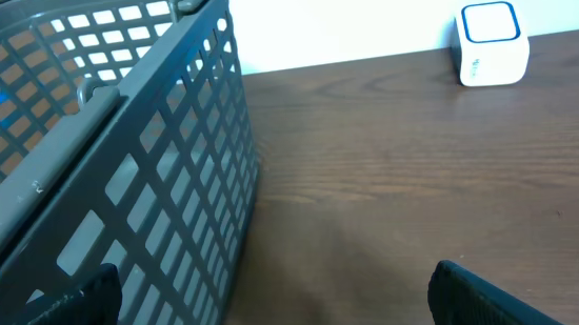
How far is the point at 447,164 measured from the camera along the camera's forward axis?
0.440 meters

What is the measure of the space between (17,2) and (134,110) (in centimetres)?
35.3

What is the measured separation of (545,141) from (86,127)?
0.510m

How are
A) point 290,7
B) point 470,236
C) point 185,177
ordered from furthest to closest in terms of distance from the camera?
1. point 290,7
2. point 470,236
3. point 185,177

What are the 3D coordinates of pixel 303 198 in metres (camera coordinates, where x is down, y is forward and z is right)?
(0.045, 0.437, 0.018)

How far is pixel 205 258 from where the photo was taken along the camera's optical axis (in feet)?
0.889

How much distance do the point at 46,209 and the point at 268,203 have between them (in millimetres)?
338

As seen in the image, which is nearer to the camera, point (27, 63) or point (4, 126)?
point (4, 126)

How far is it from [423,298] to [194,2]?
318 millimetres

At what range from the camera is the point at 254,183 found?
417 millimetres

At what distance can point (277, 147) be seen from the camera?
0.517m

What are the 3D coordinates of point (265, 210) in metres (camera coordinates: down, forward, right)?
(0.061, 0.433, -0.030)

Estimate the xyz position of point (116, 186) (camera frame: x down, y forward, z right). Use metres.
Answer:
(0.012, 0.164, -0.085)

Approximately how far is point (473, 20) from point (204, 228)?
0.513 m

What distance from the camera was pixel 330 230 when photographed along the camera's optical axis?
398 mm

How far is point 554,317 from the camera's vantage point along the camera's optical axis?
30.2cm

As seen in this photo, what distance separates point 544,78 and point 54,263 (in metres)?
0.644

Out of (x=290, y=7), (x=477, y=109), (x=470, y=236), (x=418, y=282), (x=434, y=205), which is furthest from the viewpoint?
(x=290, y=7)

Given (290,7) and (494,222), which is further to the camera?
(290,7)

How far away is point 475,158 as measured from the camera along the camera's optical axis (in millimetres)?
440

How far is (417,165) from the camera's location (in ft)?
1.465

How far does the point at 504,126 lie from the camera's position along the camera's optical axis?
0.470m

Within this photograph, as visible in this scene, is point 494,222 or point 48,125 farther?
point 48,125
